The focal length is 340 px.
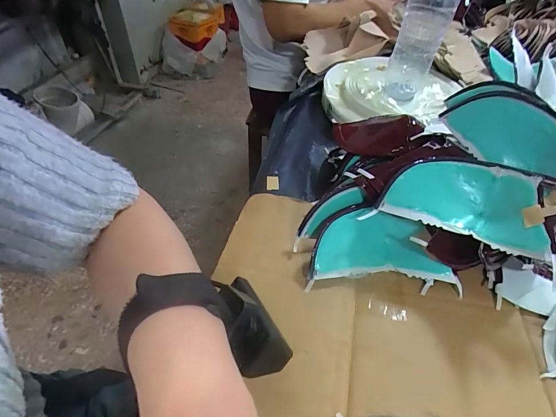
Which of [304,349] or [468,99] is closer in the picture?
[304,349]

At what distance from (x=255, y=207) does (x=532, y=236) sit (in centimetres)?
27.5

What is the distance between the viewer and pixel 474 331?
295 mm

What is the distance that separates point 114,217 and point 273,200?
0.20 metres

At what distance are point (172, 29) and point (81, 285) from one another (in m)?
1.62

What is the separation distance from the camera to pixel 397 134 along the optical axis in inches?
14.86

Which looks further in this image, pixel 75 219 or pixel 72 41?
pixel 72 41

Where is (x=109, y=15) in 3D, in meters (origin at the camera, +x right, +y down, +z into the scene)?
(-0.882, -1.020, 1.888)

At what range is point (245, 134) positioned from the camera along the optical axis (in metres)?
1.79

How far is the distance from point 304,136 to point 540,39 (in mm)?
657

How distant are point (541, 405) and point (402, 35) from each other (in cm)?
48.0

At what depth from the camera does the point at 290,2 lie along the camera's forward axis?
0.75 meters

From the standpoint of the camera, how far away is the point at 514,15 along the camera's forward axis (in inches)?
33.56

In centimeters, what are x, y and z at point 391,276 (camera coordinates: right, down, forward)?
(11.8, 7.1, 34.1)

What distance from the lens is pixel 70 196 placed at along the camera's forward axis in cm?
22.7

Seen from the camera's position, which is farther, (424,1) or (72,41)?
(72,41)

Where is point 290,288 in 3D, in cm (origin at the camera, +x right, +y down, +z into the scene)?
(1.3, 7.8, 33.1)

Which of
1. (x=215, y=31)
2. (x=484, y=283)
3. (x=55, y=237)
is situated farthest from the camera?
(x=215, y=31)

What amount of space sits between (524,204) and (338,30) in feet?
1.90

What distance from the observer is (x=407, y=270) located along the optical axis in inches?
13.27

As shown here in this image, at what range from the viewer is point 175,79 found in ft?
7.50

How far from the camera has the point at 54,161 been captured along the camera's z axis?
22.2 centimetres

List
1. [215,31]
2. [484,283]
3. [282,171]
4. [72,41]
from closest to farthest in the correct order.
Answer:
[484,283] < [282,171] < [72,41] < [215,31]
